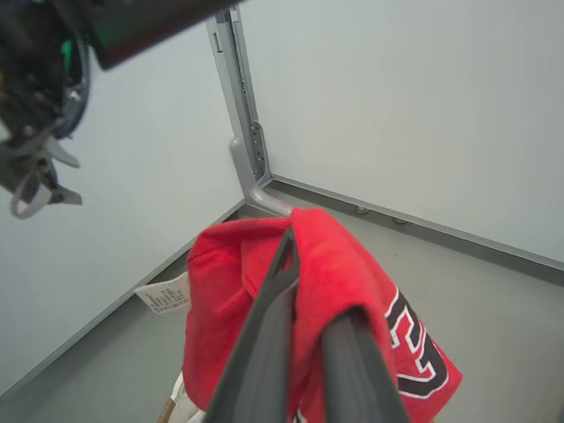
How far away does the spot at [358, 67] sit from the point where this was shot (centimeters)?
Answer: Somewhere near 52.9 cm.
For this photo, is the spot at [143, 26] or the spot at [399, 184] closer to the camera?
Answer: The spot at [143, 26] is in front.
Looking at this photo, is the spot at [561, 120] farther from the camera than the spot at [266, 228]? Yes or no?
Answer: yes
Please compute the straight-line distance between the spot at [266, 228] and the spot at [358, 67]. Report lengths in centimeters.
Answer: Best guess: 51.5 cm.
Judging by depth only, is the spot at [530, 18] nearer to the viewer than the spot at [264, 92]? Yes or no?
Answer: yes
